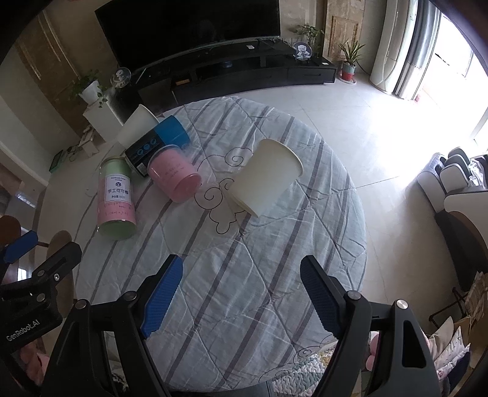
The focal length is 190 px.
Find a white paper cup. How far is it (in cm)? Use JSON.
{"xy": [273, 165], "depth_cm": 22.4}
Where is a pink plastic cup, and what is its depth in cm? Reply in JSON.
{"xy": [177, 177], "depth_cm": 24.4}
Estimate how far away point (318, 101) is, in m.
1.366
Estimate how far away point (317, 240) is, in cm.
23.9
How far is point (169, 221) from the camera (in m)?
0.277
